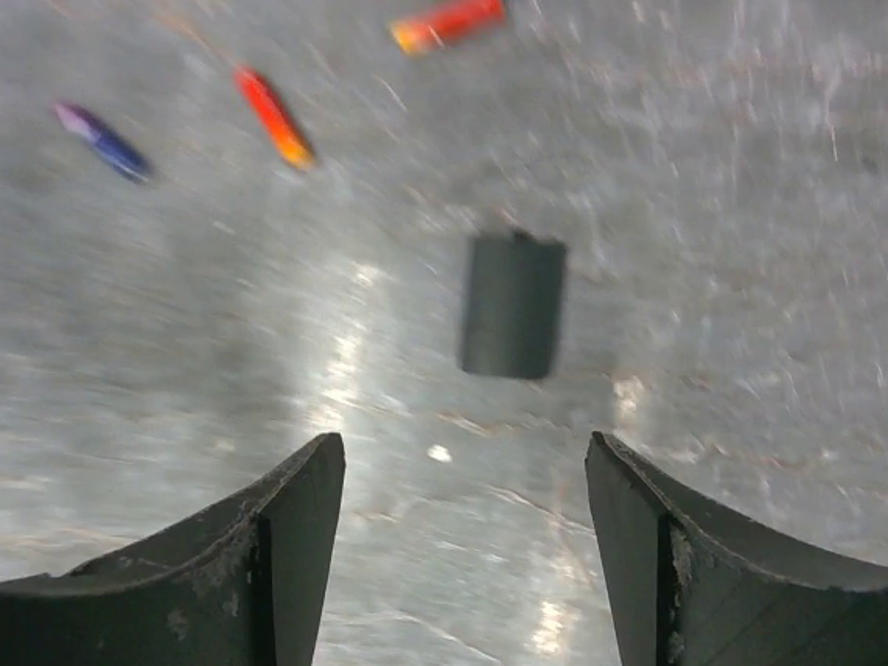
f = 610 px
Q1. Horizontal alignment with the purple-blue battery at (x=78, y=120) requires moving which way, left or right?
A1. left

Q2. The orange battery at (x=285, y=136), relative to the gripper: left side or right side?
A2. left

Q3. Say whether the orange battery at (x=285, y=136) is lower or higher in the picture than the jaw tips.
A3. higher

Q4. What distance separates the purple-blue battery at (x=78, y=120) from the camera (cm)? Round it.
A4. 26

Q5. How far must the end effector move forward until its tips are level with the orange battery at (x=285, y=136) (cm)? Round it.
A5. 15

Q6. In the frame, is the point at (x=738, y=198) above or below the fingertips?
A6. above

